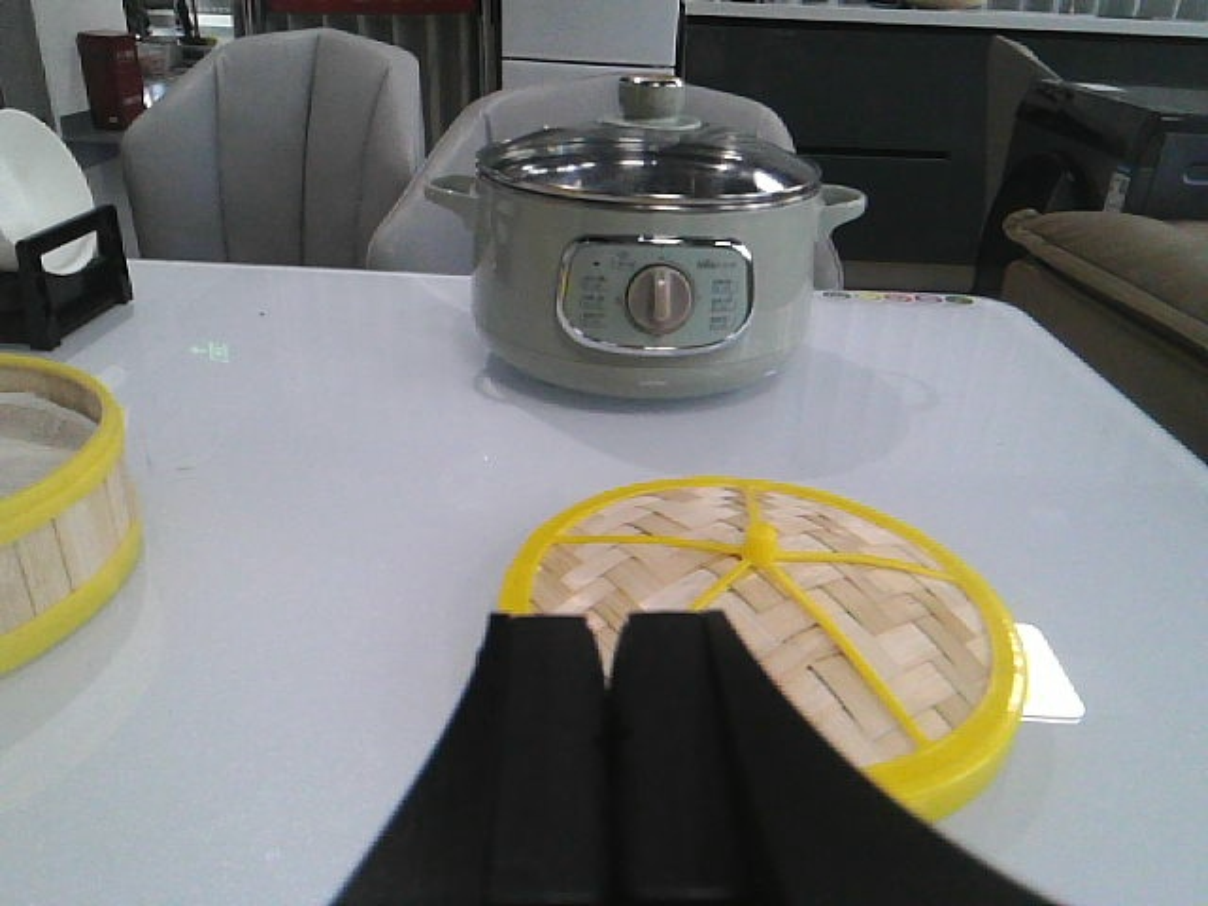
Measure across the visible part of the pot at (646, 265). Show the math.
True size ~ 25.2 cm
Opposite edges: (478, 153), (795, 347)
Apparent size = sqrt((795 - 478)**2 + (347 - 153)**2) = 372 px
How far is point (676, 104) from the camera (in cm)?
62.7
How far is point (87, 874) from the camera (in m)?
0.289
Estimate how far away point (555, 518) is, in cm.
45.3
